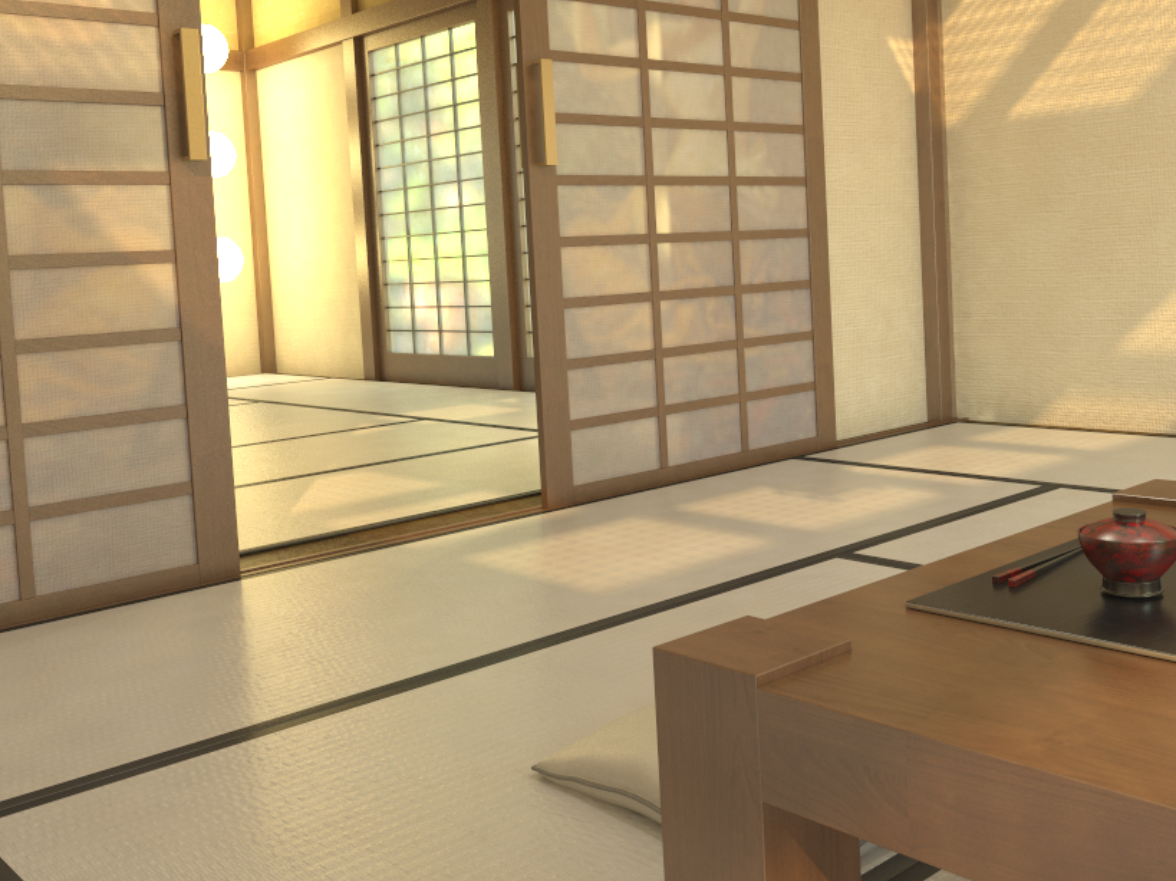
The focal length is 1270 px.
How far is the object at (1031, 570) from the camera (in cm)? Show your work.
Edge pixels: (991, 582), (1081, 551)
Real span ≈ 10.6 cm
Apparent span = √((1081 - 991)² + (582 - 551)²) = 95 px
Distance = focal length · real span / apparent span = 1270 · 10.6 / 95 = 141.7 cm
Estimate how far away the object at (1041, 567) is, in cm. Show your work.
Edge pixels: (1007, 584), (1081, 552)
Real span ≈ 8.8 cm
Apparent span = √((1081 - 1007)² + (584 - 552)²) = 81 px
Distance = focal length · real span / apparent span = 1270 · 8.8 / 81 = 138.0 cm
